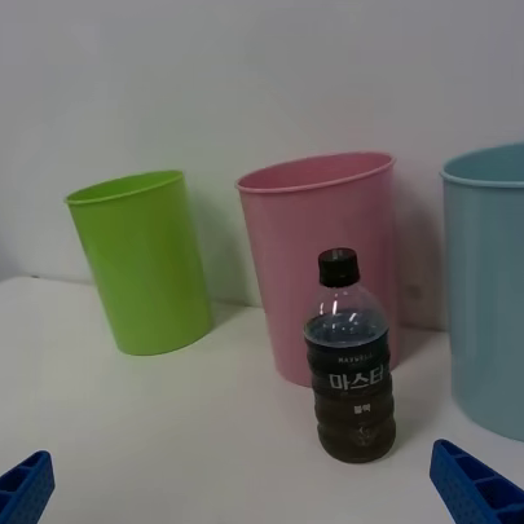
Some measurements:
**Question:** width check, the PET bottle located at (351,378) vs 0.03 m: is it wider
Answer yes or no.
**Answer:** yes

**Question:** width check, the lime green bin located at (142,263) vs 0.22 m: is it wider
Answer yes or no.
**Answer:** no

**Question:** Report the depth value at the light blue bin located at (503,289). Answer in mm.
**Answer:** 381 mm

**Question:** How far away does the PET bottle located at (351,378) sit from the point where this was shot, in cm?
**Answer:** 39.9 cm

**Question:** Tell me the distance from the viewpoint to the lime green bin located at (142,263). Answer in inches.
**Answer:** 25.4 in

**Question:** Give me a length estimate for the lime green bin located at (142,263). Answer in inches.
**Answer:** 10.7 in

